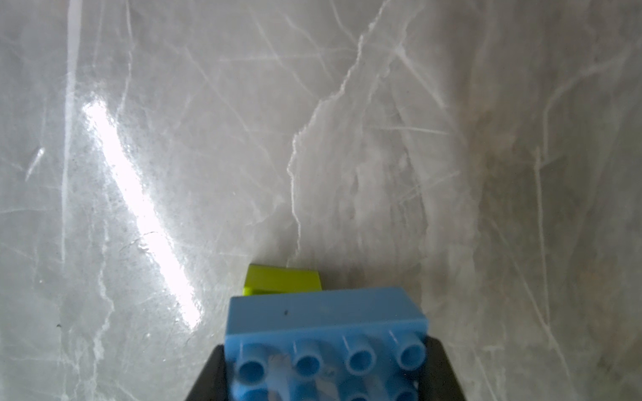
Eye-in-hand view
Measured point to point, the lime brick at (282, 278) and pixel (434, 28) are 4.3 inches apart.
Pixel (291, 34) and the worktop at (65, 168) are 4.1 inches apart.
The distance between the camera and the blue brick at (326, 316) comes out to 3.5 inches.
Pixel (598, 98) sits 5.1 inches from the camera.
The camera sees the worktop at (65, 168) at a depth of 4.1 inches.
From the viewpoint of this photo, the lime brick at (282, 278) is 4.7 inches away.
